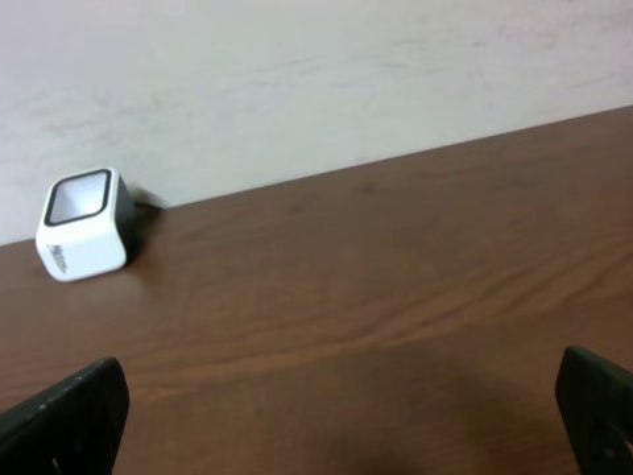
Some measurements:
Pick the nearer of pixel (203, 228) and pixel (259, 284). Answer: pixel (259, 284)
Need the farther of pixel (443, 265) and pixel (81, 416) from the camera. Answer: pixel (443, 265)
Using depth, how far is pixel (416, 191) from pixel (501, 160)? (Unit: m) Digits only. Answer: 0.124
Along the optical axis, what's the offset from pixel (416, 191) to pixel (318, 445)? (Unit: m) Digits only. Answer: -0.240
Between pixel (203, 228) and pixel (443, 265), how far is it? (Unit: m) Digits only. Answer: 0.301
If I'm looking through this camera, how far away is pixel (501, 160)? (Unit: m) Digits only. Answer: 0.523
